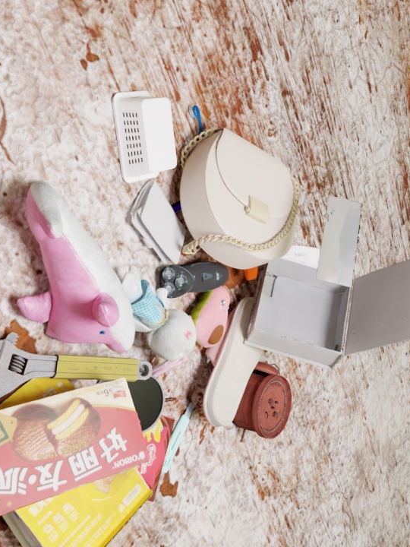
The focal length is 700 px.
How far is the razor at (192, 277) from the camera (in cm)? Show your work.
Opposite edges: (158, 282), (228, 274)
Physical size across the view ≈ 11.4 cm
Apparent size = √((228 − 158)² + (282 − 274)²) = 70 px
Depth = focal length × physical size ÷ apparent size = 700 × 11.4 ÷ 70 = 114.0 cm
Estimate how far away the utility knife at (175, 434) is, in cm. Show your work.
Opposite edges: (191, 403), (161, 472)
Physical size across the view ≈ 12.4 cm
Apparent size = √((191 − 161)² + (472 − 403)²) = 75 px
Depth = focal length × physical size ÷ apparent size = 700 × 12.4 ÷ 75 = 115.7 cm
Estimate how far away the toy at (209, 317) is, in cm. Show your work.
Opposite edges: (218, 287), (205, 348)
Physical size across the view ≈ 10.6 cm
Apparent size = √((218 − 205)² + (348 − 287)²) = 62 px
Depth = focal length × physical size ÷ apparent size = 700 × 10.6 ÷ 62 = 119.7 cm
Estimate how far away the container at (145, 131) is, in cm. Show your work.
Opposite edges: (137, 91), (147, 179)
Physical size across the view ≈ 13.0 cm
Apparent size = √((147 − 137)² + (179 − 91)²) = 89 px
Depth = focal length × physical size ÷ apparent size = 700 × 13.0 ÷ 89 = 102.2 cm
